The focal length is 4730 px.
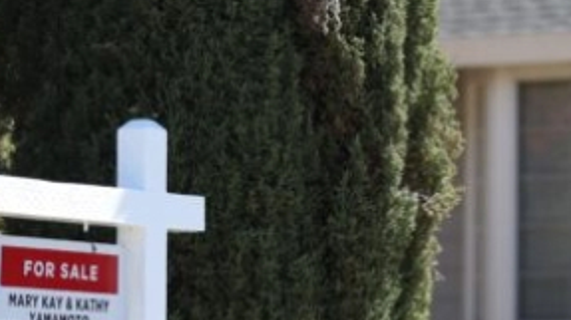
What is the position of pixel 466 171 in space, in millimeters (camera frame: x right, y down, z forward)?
(1132, 74, 29575)

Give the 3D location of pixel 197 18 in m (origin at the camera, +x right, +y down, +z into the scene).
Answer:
(-0.30, -0.49, 16.30)

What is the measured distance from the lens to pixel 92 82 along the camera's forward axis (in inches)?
646

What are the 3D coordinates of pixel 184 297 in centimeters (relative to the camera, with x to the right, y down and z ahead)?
(-35, 47, 1617)

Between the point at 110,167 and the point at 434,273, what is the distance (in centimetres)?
228

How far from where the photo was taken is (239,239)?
16107 mm

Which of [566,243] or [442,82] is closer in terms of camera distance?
[442,82]

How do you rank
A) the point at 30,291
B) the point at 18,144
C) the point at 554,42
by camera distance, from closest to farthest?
the point at 30,291
the point at 18,144
the point at 554,42

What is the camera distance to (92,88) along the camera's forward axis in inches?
646

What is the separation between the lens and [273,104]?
16.3 meters

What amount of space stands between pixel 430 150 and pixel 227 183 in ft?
3.87

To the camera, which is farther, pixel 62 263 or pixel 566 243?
pixel 566 243

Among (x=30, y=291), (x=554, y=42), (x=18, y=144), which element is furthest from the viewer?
(x=554, y=42)

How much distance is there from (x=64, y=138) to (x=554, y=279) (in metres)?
12.8

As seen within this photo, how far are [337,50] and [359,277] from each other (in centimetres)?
80

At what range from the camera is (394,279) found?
660 inches

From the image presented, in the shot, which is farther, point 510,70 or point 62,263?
point 510,70

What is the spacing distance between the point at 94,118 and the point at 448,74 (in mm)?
1618

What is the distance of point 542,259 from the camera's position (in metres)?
29.1

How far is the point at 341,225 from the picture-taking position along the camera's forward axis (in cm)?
1647

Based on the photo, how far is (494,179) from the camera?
2902cm

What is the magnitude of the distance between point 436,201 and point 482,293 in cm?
1248

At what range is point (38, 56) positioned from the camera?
56.0ft
